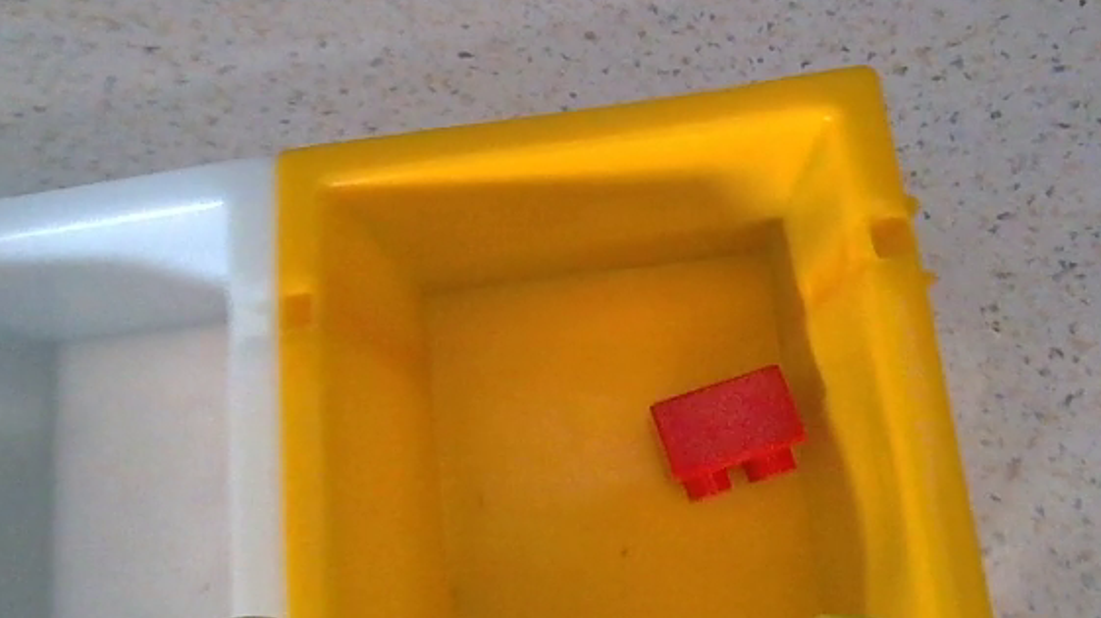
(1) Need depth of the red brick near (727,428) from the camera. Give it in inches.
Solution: 7.0 in.
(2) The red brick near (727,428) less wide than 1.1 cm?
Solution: No.
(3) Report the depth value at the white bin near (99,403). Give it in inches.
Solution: 9.3 in.
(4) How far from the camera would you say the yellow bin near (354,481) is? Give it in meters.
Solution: 0.155 m.
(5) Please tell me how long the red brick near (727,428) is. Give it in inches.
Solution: 1.2 in.
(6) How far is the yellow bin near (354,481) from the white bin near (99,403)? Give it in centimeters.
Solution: 12.7 cm.
